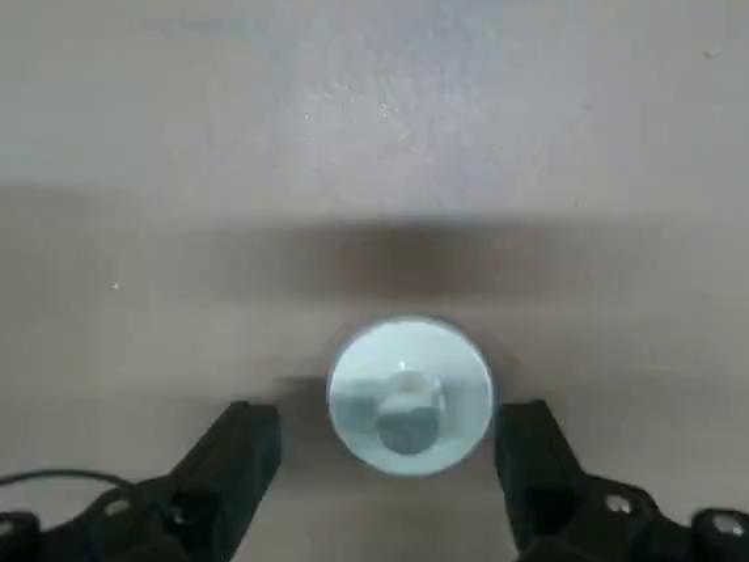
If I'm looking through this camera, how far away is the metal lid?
About 6.9 inches.
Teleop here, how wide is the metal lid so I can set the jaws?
I'd estimate 2.4 inches.
